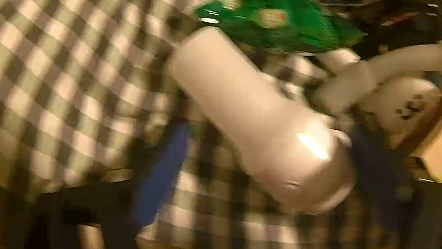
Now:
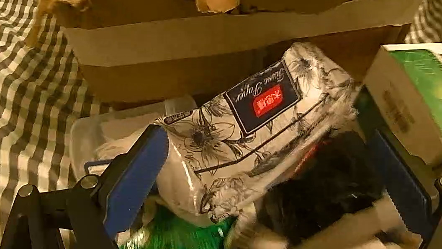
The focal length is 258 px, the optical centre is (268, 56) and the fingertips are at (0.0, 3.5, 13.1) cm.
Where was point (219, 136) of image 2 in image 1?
out of view
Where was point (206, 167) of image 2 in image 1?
out of view
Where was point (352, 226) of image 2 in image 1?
[424, 56]
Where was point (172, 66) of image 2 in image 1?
out of view
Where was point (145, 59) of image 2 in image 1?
out of view
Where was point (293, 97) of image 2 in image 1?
out of view
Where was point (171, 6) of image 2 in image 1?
out of view
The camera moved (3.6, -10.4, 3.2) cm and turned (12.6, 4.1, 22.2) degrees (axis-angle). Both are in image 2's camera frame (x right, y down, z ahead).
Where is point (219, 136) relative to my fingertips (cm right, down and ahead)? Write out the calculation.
In image 1: out of view, so can't triangulate
Estimated depth: about 11.5 cm
Right of the camera: about -2.3 cm
Down from the camera: about 3.8 cm
From the fingertips = (right, down, depth) - fingertips = (-2.3, 3.8, 11.5) - (0.0, 3.5, 13.1) = (-2.3, 0.3, -1.6) cm
Between the fingers? maybe
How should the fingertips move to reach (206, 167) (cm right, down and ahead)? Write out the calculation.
In image 1: out of view, so can't triangulate
Estimated depth: about 11.1 cm
Right of the camera: about -2.9 cm
Down from the camera: about 5.3 cm
From the fingertips = (right, down, depth) - fingertips = (-2.9, 5.3, 11.1) - (0.0, 3.5, 13.1) = (-2.9, 1.8, -2.0) cm
Between the fingers? maybe
